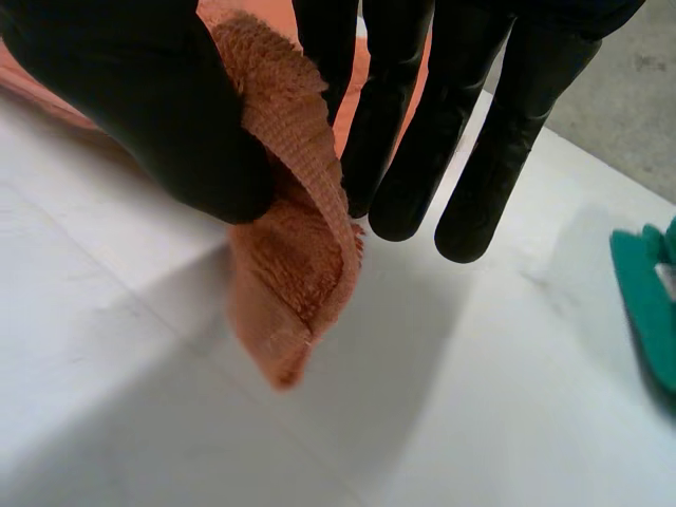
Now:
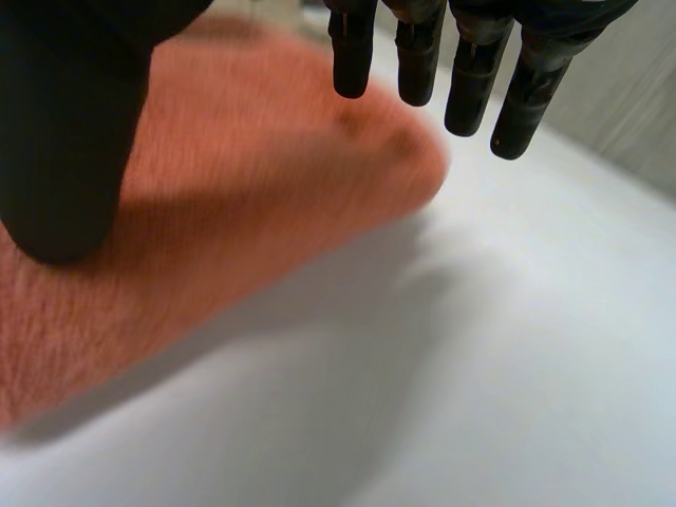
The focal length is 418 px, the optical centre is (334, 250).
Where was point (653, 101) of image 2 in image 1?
out of view
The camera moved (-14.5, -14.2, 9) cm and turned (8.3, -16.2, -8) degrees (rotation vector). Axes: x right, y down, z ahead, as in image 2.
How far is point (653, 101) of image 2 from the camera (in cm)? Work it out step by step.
Same point in image 1: out of view, so can't triangulate
Depth: about 48.9 cm
